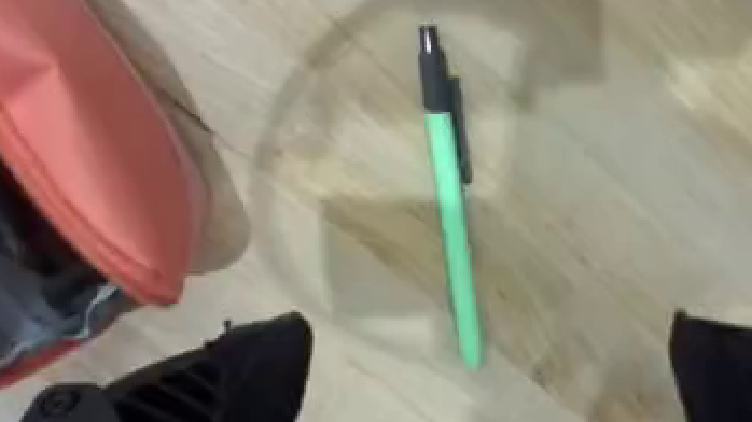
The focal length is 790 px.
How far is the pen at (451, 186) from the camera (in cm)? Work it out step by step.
Physical size ≈ 14.4 cm
Edge pixels: (433, 25), (473, 368)
Apparent size = √((473 - 433)² + (368 - 25)²) = 345 px
Depth = focal length · physical size / apparent size = 790 · 14.4 / 345 = 33.0 cm
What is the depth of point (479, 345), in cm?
34.6
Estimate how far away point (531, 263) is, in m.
0.342
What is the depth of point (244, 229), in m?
0.330
